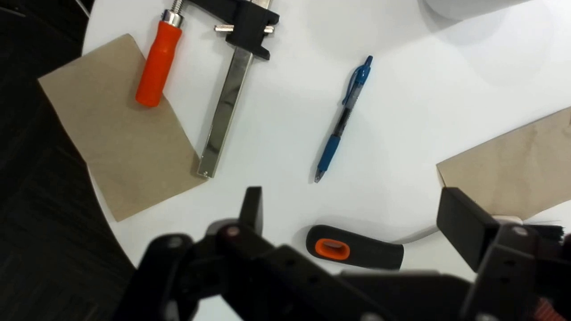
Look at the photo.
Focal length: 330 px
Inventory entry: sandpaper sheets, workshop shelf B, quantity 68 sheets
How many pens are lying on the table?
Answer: There is one pen on the table.
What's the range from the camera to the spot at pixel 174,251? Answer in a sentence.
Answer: It's about 10 cm away.
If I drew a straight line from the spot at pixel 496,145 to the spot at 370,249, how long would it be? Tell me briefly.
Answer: Straight line: 18 cm.
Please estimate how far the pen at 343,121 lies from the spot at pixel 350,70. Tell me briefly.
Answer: Just about 5 cm.
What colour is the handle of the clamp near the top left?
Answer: The clamp's handle is orange-red.
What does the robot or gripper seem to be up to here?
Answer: It seems to be hovering over a white table of tools and other items, perhaps about to pick something up.
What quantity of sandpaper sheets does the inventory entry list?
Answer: The entry lists 68 sheets of sandpaper.
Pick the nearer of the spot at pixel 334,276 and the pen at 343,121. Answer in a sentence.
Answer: The spot at pixel 334,276 is closest.
